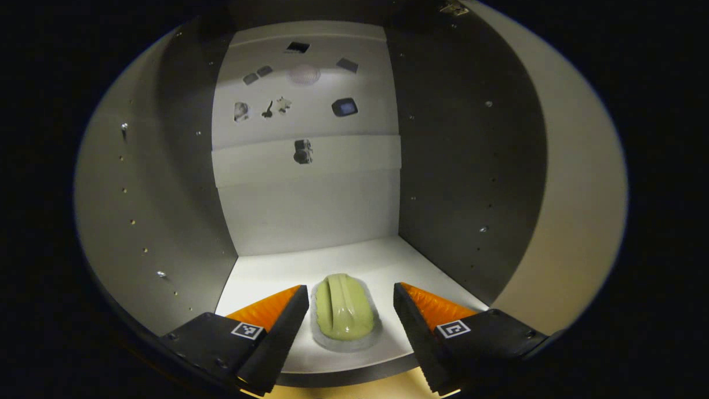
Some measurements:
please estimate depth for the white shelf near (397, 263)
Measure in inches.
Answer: 11.8 inches
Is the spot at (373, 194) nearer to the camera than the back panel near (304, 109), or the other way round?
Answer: the back panel near (304, 109)
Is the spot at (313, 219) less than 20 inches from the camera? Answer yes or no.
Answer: yes
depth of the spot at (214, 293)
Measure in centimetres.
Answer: 17.9 centimetres
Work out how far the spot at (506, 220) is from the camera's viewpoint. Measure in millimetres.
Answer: 141 millimetres
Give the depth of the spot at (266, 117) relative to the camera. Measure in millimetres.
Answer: 265 millimetres
